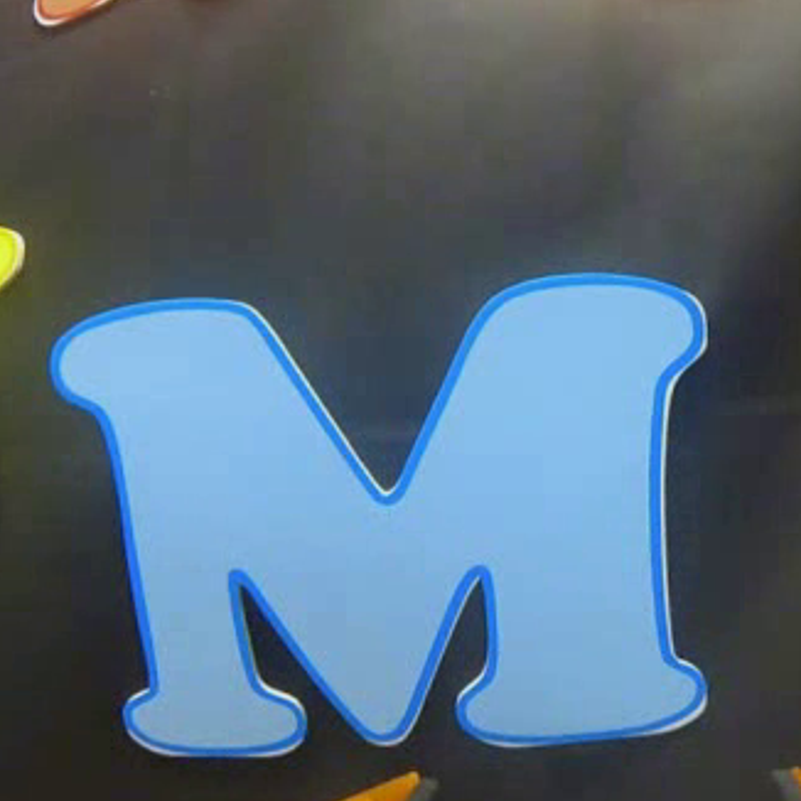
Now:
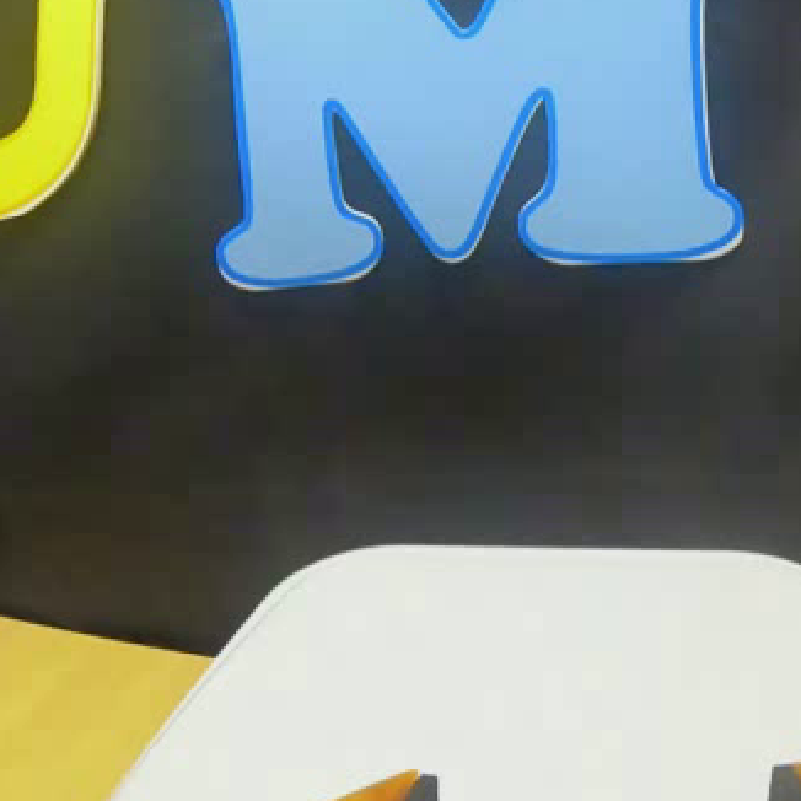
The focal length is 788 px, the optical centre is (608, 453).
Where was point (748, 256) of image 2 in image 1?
[711, 721]
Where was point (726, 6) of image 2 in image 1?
[689, 439]
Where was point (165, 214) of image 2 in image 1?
[68, 652]
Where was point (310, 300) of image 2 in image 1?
[229, 766]
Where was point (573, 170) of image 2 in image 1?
[516, 654]
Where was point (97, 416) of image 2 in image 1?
out of view
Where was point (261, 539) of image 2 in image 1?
out of view
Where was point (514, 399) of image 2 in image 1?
out of view
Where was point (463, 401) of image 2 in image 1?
out of view
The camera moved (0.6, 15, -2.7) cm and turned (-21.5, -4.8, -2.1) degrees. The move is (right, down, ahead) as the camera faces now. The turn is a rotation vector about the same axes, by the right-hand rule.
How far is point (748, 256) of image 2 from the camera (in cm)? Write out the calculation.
Same point in image 1: (711, 721)
Lens distortion: too large to triangulate
Depth by eye ≈ 46.0 cm
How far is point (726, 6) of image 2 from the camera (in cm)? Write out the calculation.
Same point in image 1: (689, 439)
Lens distortion: too large to triangulate
Depth by eye ≈ 39.5 cm
